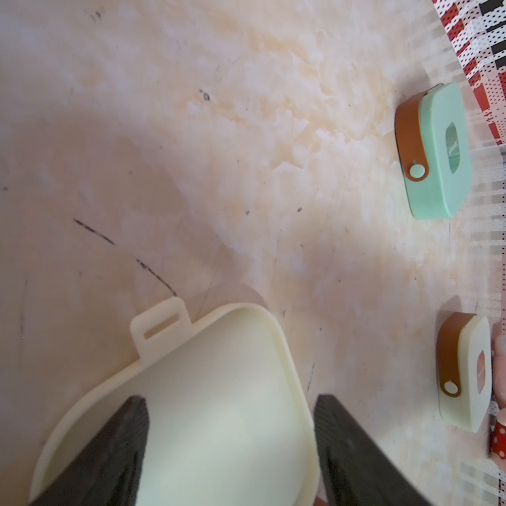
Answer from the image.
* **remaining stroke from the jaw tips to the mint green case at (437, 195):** 0.176m
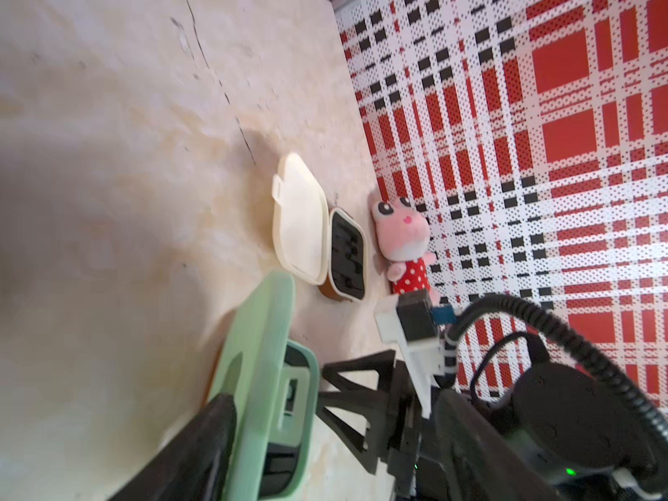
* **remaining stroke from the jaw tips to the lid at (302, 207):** 0.196m
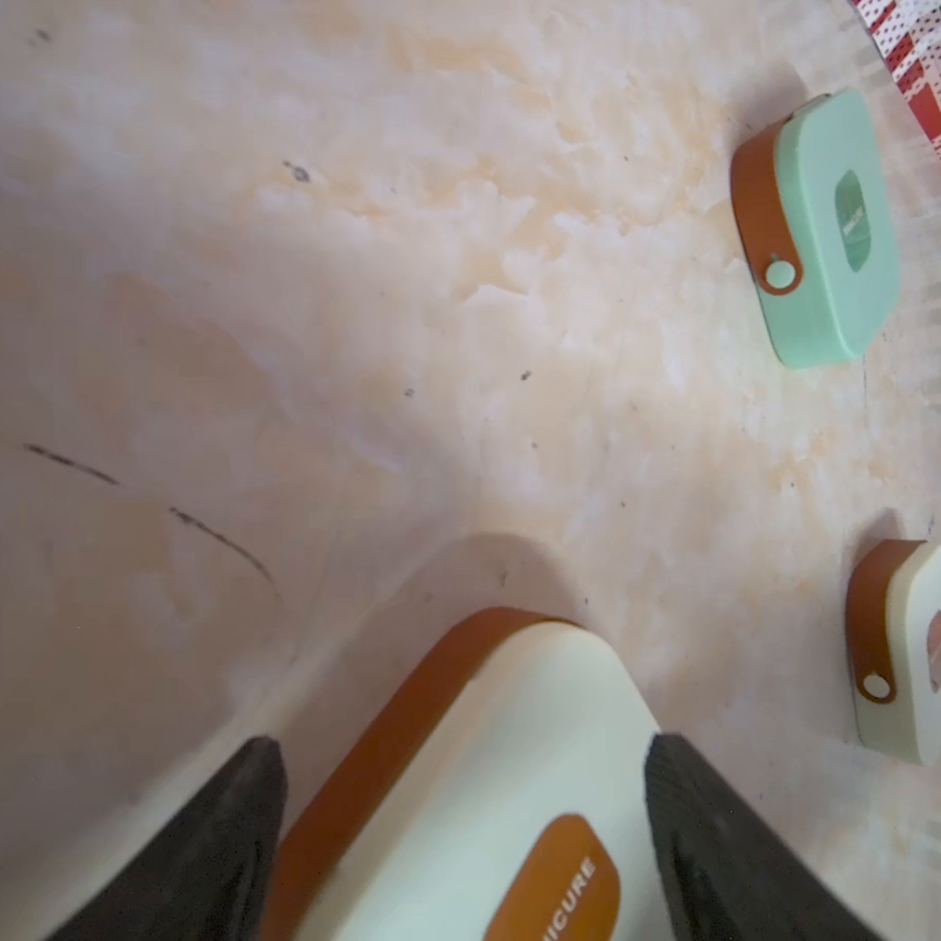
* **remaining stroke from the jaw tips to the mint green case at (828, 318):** 0.170m
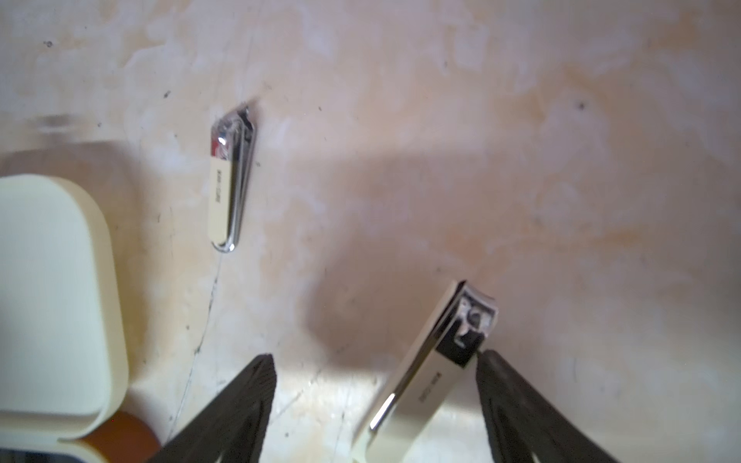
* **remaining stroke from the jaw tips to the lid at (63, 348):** 0.030m
